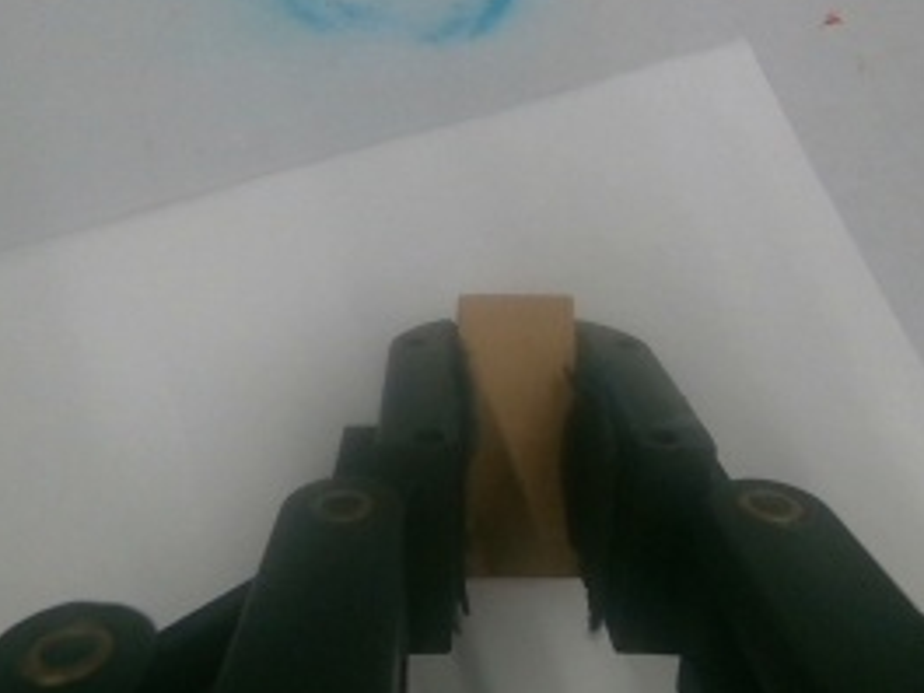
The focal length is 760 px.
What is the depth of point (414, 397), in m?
0.085
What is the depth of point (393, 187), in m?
0.127
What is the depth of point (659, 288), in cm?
12.5
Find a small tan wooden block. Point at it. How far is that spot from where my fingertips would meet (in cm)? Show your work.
Where the fingertips would meet: pixel (510, 411), depth ≈ 11.2 cm
Small tan wooden block: pixel (516, 327), depth ≈ 9.6 cm
Forward = object depth - fingertip depth = 9.6 - 11.2 = -1.6 cm
Right of the fingertips ≈ -0.1 cm
Down from the fingertips ≈ -1.2 cm
Total distance = √(forward² + right² + down²) = √((-1.6)² + (-0.1)² + (-1.2)²) = 2.0 cm
